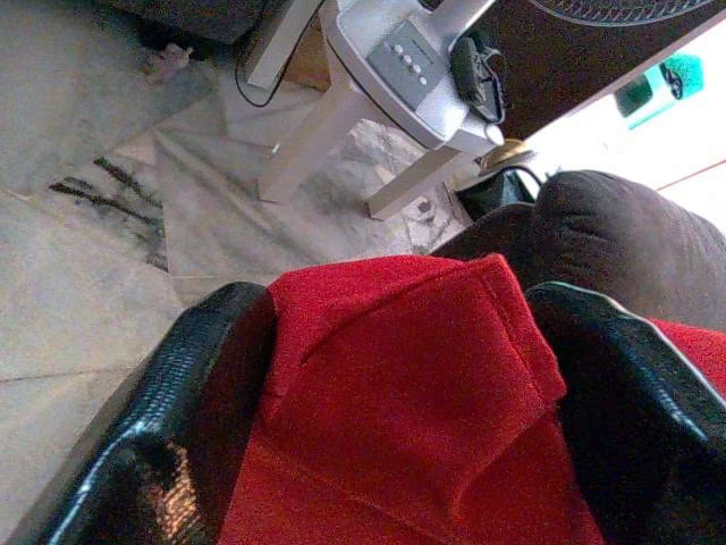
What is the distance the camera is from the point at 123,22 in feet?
2.854

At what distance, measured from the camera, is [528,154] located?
4.054 feet

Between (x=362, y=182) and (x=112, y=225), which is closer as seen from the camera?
(x=112, y=225)

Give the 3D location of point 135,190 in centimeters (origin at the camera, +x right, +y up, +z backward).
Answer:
(-40.1, 14.2, -78.3)

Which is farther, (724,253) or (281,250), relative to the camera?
(281,250)

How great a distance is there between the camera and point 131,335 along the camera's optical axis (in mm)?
704

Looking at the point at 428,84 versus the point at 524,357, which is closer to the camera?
the point at 524,357

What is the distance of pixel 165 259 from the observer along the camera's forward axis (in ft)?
2.539

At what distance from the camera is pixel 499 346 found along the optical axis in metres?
0.073

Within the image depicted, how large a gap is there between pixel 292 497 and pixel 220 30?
3.124 feet

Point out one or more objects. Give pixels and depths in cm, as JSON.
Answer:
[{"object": "red fabric", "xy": [420, 375], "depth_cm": 8.0}]

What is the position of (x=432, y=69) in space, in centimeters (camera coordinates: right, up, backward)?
(10.1, 31.0, -69.2)

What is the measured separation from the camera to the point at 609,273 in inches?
18.51

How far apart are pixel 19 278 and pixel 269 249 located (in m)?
0.397

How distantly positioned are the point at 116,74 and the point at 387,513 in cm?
97.2

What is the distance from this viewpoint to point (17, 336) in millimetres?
621

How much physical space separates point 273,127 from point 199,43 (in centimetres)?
21.8

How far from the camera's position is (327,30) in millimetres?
643
